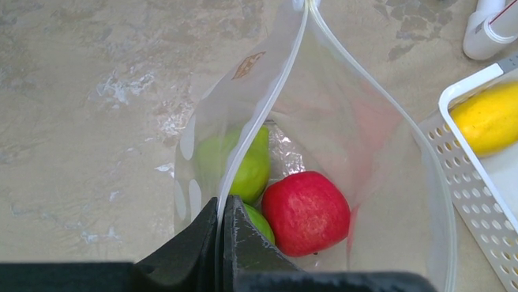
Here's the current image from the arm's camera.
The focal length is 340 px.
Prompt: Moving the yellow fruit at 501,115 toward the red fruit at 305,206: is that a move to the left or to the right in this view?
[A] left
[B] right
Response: A

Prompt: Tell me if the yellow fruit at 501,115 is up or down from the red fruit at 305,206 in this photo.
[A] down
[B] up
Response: B

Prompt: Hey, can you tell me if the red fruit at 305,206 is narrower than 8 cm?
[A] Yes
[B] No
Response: A

